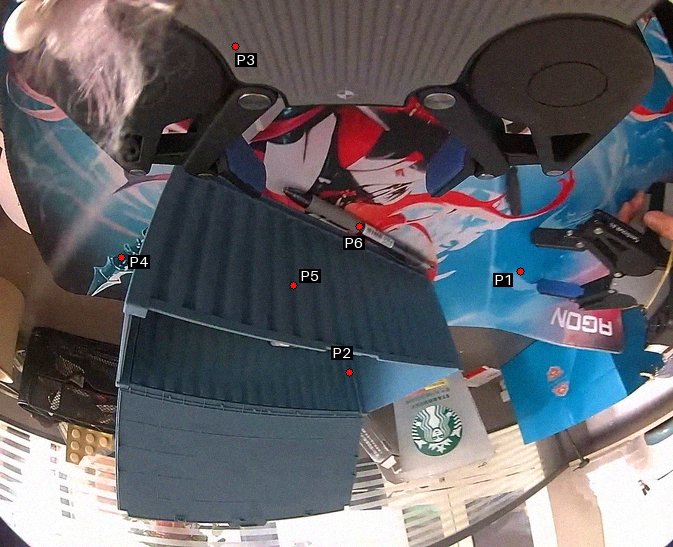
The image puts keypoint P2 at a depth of 29.1 cm.
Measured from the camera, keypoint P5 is 15.5 cm away.
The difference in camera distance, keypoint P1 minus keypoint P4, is 11.0 cm.
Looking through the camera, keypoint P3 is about 3.8 cm away.
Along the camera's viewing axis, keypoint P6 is 20.6 cm out.
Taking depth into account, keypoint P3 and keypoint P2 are 28.8 cm apart.
